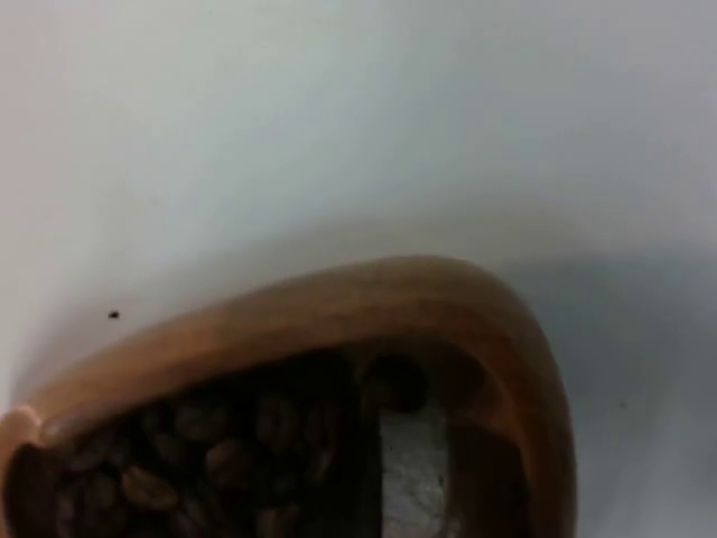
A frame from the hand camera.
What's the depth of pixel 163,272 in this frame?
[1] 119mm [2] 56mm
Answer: 1
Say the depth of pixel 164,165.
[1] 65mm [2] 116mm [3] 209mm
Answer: 2
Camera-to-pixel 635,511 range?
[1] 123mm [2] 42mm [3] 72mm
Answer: 1
